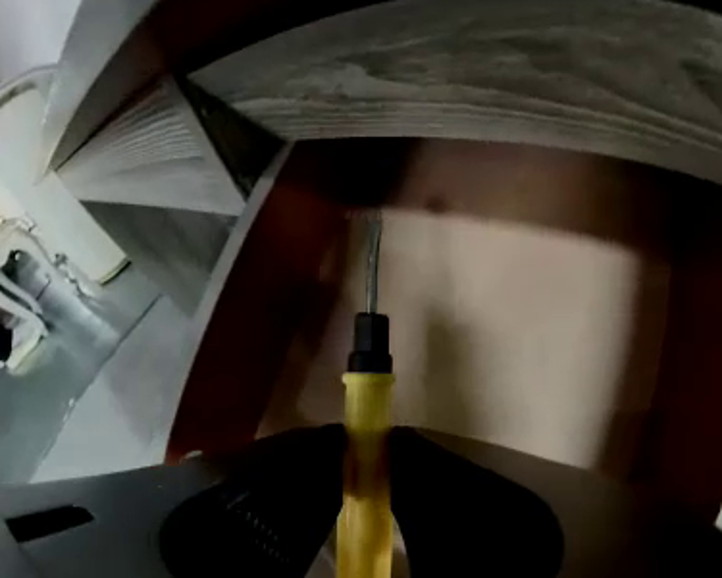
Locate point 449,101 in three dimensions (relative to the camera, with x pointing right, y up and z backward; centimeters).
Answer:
(2.7, 5.9, -7.9)

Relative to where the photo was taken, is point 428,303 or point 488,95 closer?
point 488,95

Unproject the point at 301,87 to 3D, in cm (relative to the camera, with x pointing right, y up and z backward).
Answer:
(-2.2, 7.2, -9.1)

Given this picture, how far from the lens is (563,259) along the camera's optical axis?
12.4 centimetres

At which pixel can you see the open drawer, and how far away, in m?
[520, 307], 0.126 m

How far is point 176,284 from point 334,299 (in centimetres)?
65.3

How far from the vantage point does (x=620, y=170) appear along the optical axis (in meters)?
0.12

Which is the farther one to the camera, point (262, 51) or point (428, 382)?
point (428, 382)

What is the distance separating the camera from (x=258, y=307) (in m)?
0.14

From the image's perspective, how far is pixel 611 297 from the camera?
10.9 cm

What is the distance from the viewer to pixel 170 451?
110mm

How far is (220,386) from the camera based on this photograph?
13.2 centimetres

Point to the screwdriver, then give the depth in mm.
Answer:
(362, 484), 99 mm

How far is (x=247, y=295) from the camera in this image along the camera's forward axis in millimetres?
136

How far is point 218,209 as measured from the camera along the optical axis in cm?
16.3

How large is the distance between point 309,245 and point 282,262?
22 mm

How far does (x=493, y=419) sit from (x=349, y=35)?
151 mm

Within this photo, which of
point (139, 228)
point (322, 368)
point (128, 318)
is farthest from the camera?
point (128, 318)

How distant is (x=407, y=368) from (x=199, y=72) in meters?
0.16
